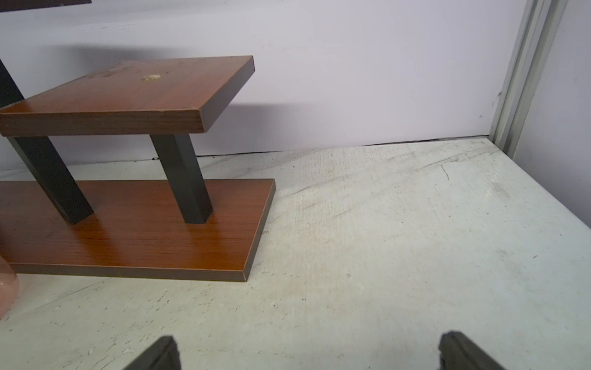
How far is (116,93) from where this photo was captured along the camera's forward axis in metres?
0.225

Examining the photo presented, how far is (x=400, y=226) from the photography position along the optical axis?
0.310m

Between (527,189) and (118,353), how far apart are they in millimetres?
476

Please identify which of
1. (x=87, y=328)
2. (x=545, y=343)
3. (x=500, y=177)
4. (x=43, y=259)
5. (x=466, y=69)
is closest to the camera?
(x=545, y=343)

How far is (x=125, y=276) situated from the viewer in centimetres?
28.9

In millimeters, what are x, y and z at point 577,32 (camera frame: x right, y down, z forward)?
(351, -176, 327)

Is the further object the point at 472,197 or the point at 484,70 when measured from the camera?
the point at 484,70

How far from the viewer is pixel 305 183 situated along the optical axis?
1.335 feet

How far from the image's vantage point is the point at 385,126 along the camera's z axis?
1.521ft

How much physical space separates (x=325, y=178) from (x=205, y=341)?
0.847 ft

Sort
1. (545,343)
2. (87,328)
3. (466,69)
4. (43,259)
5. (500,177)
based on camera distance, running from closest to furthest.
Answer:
(545,343), (87,328), (43,259), (500,177), (466,69)

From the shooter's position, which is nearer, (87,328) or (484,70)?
(87,328)

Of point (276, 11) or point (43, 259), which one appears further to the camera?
point (276, 11)

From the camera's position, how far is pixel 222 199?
362 millimetres

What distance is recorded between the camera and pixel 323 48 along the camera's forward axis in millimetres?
412

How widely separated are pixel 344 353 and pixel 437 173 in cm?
29.0

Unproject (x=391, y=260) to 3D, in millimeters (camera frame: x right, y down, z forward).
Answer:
(98, 72, 271)

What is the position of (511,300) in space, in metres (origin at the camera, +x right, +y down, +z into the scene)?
(0.187, 0.093, 0.223)

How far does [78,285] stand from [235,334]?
18.5 cm

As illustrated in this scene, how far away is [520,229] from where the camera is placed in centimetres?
28.6

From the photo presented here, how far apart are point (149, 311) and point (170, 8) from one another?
1.213 feet

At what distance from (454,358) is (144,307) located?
0.864ft

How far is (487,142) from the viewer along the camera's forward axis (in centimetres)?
44.7
